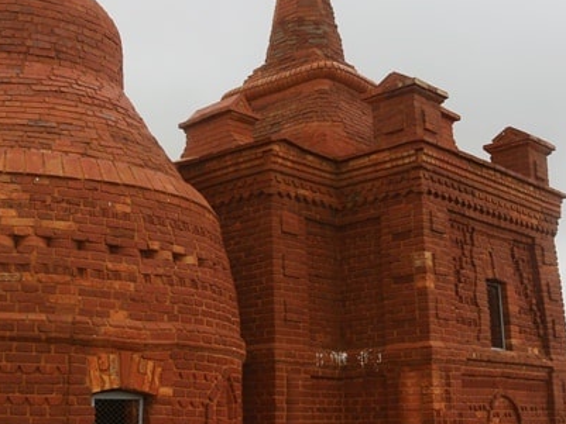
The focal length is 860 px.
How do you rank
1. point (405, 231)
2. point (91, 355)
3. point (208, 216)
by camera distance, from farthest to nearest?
point (405, 231) > point (208, 216) > point (91, 355)

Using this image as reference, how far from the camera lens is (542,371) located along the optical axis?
12939 mm

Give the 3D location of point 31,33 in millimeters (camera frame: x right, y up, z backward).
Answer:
(-2770, 1986, -9292)

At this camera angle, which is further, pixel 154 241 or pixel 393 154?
pixel 393 154

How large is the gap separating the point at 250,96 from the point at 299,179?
3.36 m

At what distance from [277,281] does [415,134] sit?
2761 mm

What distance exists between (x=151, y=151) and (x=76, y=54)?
145 centimetres

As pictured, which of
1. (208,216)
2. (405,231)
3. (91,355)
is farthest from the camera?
(405,231)

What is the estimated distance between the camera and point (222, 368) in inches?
342

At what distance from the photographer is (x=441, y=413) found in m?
10.5

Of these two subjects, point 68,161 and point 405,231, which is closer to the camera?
point 68,161

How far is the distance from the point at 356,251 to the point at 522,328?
9.87 feet

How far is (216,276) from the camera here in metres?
8.91

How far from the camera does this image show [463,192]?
39.5 ft

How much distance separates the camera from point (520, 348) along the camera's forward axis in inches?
496

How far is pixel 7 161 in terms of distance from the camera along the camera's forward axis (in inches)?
307

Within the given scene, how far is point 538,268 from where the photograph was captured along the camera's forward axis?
44.1 feet

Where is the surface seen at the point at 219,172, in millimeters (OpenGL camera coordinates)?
(-838, 521, -11314)

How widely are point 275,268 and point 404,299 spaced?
1699mm

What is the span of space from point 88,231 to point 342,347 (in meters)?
4.68

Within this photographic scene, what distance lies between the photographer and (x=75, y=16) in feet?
31.8

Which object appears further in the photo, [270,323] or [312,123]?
[312,123]

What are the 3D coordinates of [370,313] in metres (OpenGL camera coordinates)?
(1.12, -1.31, -11.29)
